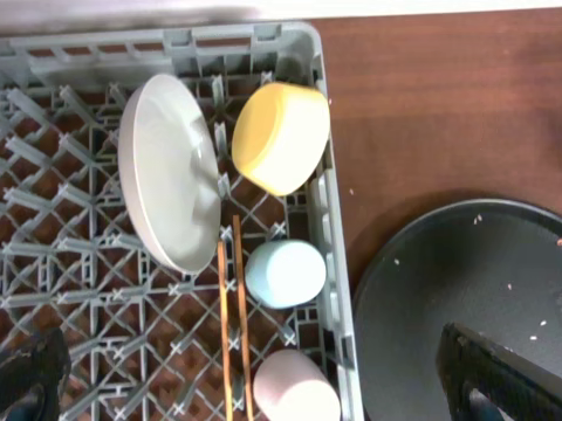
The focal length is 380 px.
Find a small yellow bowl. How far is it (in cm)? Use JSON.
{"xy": [282, 128], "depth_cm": 34.9}
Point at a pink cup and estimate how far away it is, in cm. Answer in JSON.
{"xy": [295, 393], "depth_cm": 33.3}
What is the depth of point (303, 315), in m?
0.438
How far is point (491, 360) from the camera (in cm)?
7.5
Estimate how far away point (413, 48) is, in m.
0.512
